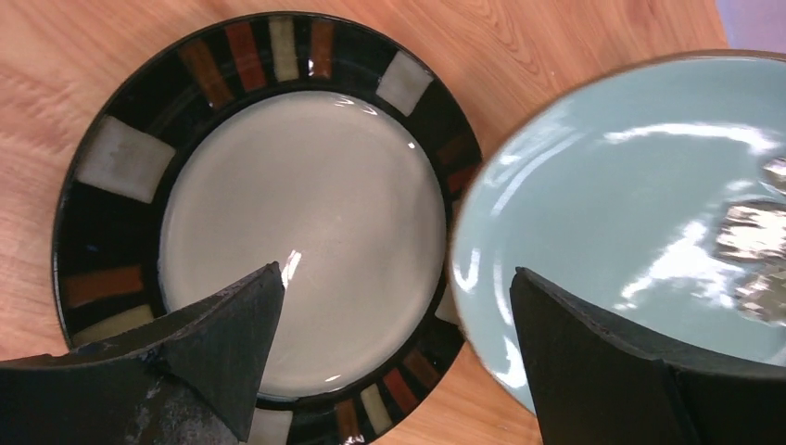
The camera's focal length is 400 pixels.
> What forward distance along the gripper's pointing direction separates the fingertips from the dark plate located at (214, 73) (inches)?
2.8 inches
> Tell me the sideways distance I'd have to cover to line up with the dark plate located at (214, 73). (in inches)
3.0 inches to the left
